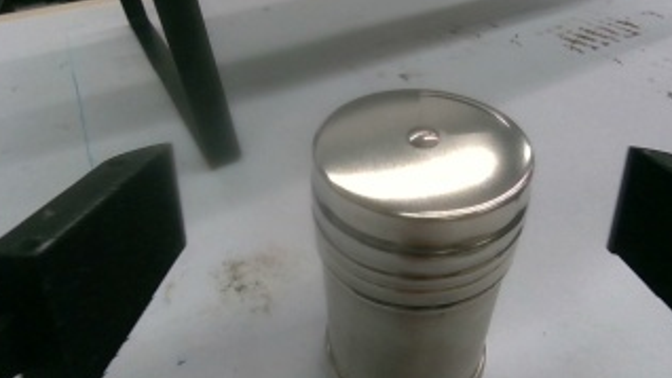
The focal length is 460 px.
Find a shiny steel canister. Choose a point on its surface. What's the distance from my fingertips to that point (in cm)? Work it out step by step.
Where the fingertips would meet: at (388, 177), depth ≈ 11.4 cm
Shiny steel canister: at (421, 176), depth ≈ 7.7 cm
Forward = object depth − fingertip depth = 7.7 − 11.4 = -3.7 cm
Right of the fingertips ≈ 0.3 cm
Down from the fingertips ≈ -0.2 cm
Straight-line distance = √(forward² + right² + down²) = √((-3.7)² + 0.3² + (-0.2)²) = 3.7 cm
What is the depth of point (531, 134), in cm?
22.2
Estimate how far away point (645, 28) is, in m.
0.320
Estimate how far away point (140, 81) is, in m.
0.274
